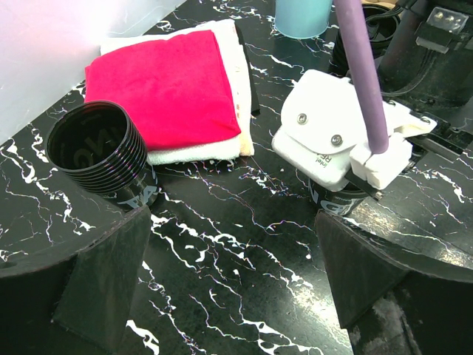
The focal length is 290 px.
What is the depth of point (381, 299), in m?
0.085
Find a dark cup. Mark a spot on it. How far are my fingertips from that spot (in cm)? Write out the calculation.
Where the fingertips would meet: at (233, 217), depth ≈ 14.9 cm
Dark cup: at (96, 146), depth ≈ 34.8 cm
Forward = object depth − fingertip depth = 34.8 − 14.9 = 19.9 cm
Right of the fingertips ≈ -16.9 cm
Down from the fingertips ≈ -6.1 cm
Straight-line distance = √(forward² + right² + down²) = √(19.9² + (-16.9)² + (-6.1)²) = 26.8 cm
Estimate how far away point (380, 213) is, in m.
0.373
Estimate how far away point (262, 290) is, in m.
0.339
